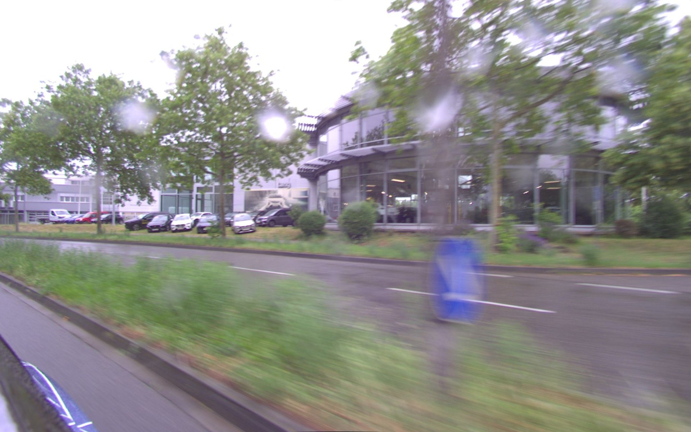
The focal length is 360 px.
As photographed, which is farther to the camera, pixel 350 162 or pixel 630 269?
pixel 350 162

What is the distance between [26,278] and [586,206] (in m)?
29.7

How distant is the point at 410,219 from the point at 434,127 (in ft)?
80.2

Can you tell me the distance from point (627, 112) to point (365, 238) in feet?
42.8

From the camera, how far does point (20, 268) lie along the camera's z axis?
9.28 metres

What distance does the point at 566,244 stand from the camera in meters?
16.8

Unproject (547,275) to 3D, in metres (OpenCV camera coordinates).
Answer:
(5.15, 1.48, 8.93)

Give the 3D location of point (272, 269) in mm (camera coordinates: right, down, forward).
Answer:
(-2079, 1624, 11084)

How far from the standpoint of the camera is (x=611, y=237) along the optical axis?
1925 centimetres

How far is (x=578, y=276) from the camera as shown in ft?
29.3

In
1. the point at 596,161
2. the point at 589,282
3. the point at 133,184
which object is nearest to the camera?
the point at 589,282

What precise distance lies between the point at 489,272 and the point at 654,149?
1039 cm

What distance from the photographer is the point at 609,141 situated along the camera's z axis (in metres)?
17.1

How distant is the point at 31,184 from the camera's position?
34.6 meters

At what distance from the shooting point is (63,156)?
2804cm

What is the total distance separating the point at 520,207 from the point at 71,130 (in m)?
48.5

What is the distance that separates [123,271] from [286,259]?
20.7 ft

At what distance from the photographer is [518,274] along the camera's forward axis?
9.34 m

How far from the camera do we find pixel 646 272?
9.09 meters

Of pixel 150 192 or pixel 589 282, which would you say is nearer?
pixel 589 282

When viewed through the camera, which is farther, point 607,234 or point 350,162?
point 350,162

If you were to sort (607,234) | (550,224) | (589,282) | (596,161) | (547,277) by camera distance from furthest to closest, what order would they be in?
(596,161) > (607,234) > (550,224) > (547,277) > (589,282)

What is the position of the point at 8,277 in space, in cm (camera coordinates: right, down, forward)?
(-821, 151, 887)
